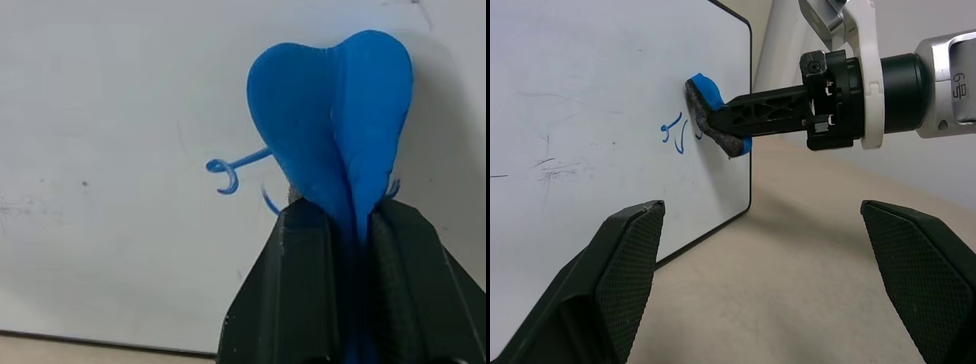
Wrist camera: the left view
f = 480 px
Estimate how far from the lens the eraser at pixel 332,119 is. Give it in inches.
3.7 in.
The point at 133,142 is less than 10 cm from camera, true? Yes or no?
No.
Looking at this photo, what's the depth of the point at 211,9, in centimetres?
10.1 cm.
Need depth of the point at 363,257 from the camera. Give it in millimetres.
84 mm.
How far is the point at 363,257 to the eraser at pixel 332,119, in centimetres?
2.8 cm.
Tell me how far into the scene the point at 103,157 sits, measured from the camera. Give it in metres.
0.140 m.
